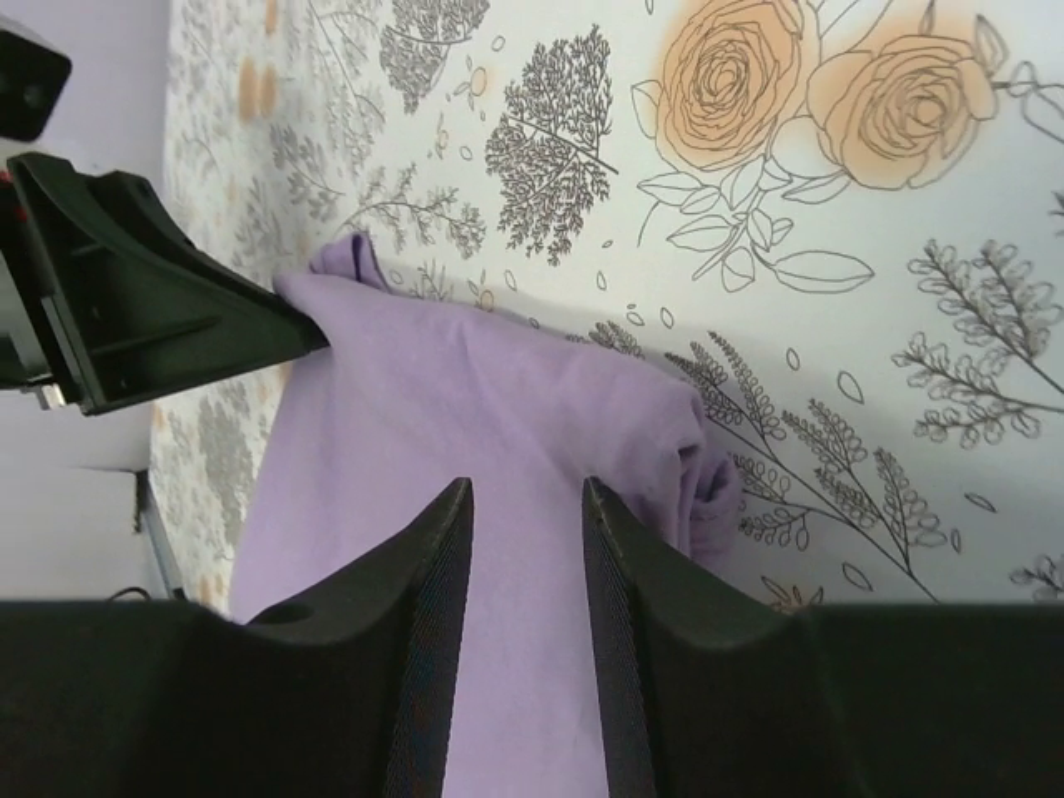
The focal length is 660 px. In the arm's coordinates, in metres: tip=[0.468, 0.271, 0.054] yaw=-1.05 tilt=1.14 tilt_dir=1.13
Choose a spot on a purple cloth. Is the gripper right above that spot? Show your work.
Purple cloth: pixel (426, 394)
Spot straight below the gripper: (630, 477)
Gap right in the image ~ -0.072 m
Gap up in the image ~ 0.021 m
Image right, in the arm's axes = (cos(yaw), sin(yaw)) = (cos(-1.05), sin(-1.05)) = (0.498, -0.867)
Image up, in the arm's axes = (-sin(yaw), cos(yaw)) = (0.867, 0.498)
Move = gap right * image right + gap up * image up = -0.072 * (0.498, -0.867) + 0.021 * (0.867, 0.498) = (-0.018, 0.073) m
New position = tip + move = (0.468, 0.271) + (-0.018, 0.073) = (0.450, 0.344) m
Distance to move = sqrt((-0.018)**2 + 0.073**2) = 0.075 m
Lined up (within 0.02 m)? 0.075 >= 0.02, so no
